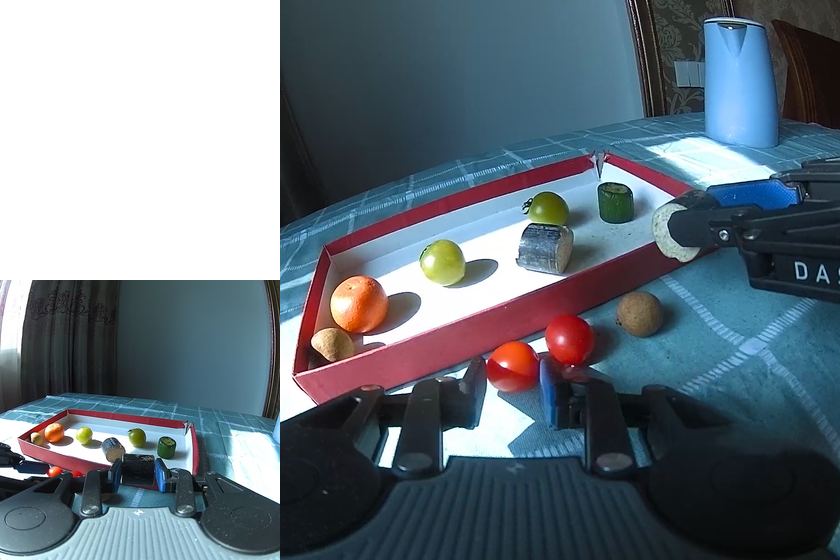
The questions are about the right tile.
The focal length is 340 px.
- farther from camera (the blue jug located at column 740, row 83 vs the table located at column 730, row 381): blue jug
- width across the light green tomato located at column 442, row 262 (cm): 3.3
- viewer distance to the small brown fruit located at column 332, row 344 (cm): 18.9
- the round brown fruit located at column 640, row 313 to the table located at column 730, row 381 straight line (cm): 6.2
